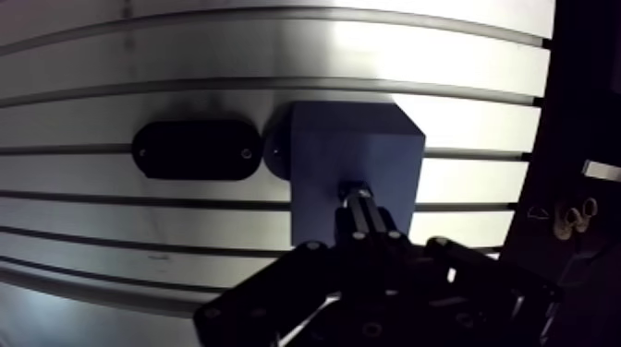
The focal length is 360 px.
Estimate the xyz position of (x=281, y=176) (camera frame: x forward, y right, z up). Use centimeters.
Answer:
(26.3, -1.2, 0.0)

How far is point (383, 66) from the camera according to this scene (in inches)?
9.24

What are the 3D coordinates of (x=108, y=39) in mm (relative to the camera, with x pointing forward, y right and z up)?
(226, -142, 104)

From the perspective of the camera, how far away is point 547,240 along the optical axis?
1501 millimetres

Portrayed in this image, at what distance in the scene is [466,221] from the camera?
0.956 ft

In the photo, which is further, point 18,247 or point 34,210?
point 18,247

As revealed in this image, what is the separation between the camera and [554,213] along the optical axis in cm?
138.0

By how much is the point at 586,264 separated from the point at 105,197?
240.4cm

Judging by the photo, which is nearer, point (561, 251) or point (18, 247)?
point (18, 247)

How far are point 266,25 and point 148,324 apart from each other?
327 mm

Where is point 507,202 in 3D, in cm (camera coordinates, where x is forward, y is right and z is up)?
(28.2, 19.2, -2.3)

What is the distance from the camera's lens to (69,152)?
27.0cm

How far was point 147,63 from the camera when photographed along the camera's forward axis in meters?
0.23

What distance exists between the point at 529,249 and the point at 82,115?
1927mm

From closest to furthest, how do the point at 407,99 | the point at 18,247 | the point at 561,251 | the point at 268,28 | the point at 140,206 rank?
the point at 268,28 → the point at 407,99 → the point at 140,206 → the point at 18,247 → the point at 561,251

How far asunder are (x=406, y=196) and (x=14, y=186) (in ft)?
1.22

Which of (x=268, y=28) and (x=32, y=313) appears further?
(x=32, y=313)

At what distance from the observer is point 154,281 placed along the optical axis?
0.34 m

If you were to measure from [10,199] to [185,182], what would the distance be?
22.5 cm

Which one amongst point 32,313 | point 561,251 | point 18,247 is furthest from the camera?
point 561,251

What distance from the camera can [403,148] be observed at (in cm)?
19.0

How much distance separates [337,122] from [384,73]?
0.07 m

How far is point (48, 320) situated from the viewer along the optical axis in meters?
0.36
